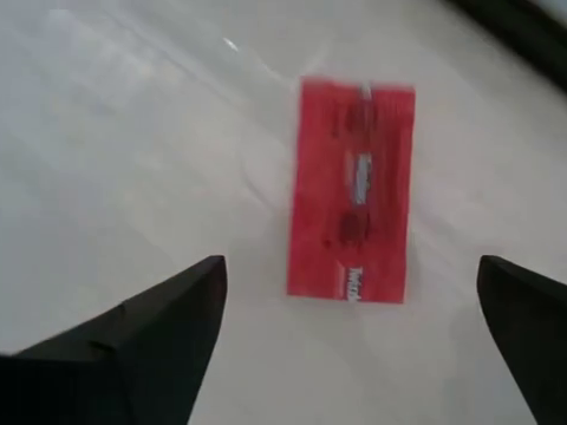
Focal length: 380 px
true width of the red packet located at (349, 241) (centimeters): 6.0
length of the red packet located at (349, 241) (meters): 0.116
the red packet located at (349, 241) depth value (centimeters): 20.0
